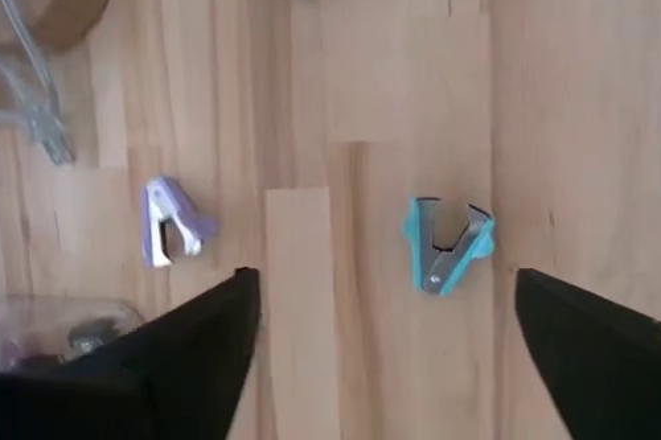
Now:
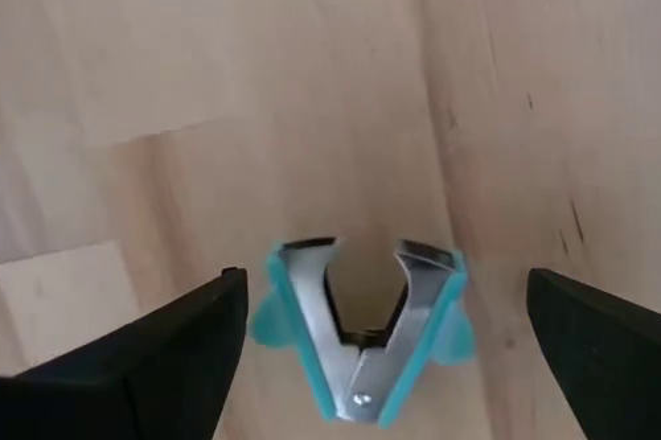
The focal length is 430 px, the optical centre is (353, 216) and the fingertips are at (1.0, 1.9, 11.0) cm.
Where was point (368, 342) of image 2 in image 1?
[444, 249]
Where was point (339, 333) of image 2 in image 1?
[432, 243]
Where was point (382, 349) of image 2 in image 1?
[450, 252]
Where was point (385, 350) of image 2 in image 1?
[451, 253]
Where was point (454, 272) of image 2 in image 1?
[490, 218]
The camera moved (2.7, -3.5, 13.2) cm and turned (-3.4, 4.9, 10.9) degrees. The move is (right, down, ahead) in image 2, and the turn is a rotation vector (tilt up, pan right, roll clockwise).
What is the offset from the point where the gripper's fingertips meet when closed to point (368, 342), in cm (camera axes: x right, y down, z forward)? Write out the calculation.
In image 1: (444, 249)
Lens distortion: small
Corrected for the turn = (444, 249) rotated by (3.4, -4.9, -10.9) degrees = (408, 209)
Parallax in y = 209 − 342 = -133 px
Pixels from centre = 209 − 216 = -7 px
Depth = (focal length × move down − pixels from centre × move ahead) ÷ parallax = (430 × (-3.5) − (-7) × 13.2) ÷ (-133) = (-1505 − (-92.4)) ÷ (-133) = -1412.6 ÷ (-133) = 10.6 cm
Right of the camera = (x − centre x) × depth ÷ focal length = (368 − 353) × 10.6 ÷ 430 = 0.4 cm
Down from the camera = (y − centre y) × depth ÷ focal length = (342 − 216) × 10.6 ÷ 430 = 3.1 cm
Offset = (right, down, depth) − fingertips = (0.4, 3.1, 10.6) − (1.0, 1.9, 11.0) = (-0.6, 1.2, -0.4) cm
Would the fingertips close on that exact spot? maybe
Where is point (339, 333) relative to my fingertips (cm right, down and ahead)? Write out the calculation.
In image 1: (432, 243)
Lens distortion: small
Corrected for the turn = (432, 243) rotated by (3.4, -4.9, -10.9) degrees = (396, 206)
Parallax in y = 206 − 333 = -127 px
Pixels from centre = 206 − 216 = -10 px
Depth = (focal length × move down − pixels from centre × move ahead) ÷ parallax = (430 × (-3.5) − (-10) × 13.2) ÷ (-127) = (-1505 − (-132)) ÷ (-127) = -1373 ÷ (-127) = 10.8 cm
Right of the camera = (x − centre x) × depth ÷ focal length = (339 − 353) × 10.8 ÷ 430 = -0.4 cm
Down from the camera = (y − centre y) × depth ÷ focal length = (333 − 216) × 10.8 ÷ 430 = 2.9 cm
Offset = (right, down, depth) − fingertips = (-0.4, 2.9, 10.8) − (1.0, 1.9, 11.0) = (-1.4, 1.0, -0.2) cm
Would the fingertips close on that exact spot? yes
